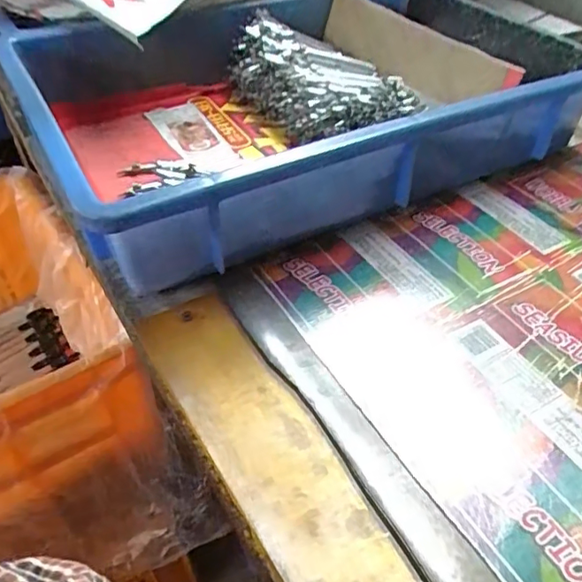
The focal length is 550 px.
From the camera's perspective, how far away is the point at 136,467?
1.859ft

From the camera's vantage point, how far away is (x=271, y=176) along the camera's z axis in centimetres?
32.1

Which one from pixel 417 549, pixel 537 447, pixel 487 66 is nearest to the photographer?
pixel 417 549

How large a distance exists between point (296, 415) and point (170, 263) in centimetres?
12.7

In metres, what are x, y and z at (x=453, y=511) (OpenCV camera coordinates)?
(0.075, 0.102, 0.244)

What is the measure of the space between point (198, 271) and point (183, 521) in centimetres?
35.5

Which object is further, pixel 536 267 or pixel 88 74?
pixel 88 74

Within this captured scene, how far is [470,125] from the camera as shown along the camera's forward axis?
0.38 metres

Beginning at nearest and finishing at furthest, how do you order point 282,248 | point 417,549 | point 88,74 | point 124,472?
1. point 417,549
2. point 282,248
3. point 88,74
4. point 124,472

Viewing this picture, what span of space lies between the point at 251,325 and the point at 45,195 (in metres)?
0.40

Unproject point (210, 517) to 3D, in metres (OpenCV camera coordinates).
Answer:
(-0.087, 0.248, 0.591)

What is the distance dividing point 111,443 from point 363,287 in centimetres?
33.7

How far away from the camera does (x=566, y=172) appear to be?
17.83 inches

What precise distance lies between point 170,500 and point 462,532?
0.42 metres

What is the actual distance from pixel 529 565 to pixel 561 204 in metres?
0.29

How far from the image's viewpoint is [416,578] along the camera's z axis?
22.3 cm

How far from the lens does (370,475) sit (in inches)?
10.11

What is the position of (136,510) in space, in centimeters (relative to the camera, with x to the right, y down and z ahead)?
(-16.6, 23.7, 58.7)

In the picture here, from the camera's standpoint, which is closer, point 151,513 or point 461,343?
point 461,343

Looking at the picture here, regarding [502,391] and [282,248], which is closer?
[502,391]

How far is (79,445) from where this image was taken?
20.76 inches

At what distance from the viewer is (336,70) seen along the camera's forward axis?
47.7 cm

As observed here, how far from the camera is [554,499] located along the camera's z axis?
9.81 inches
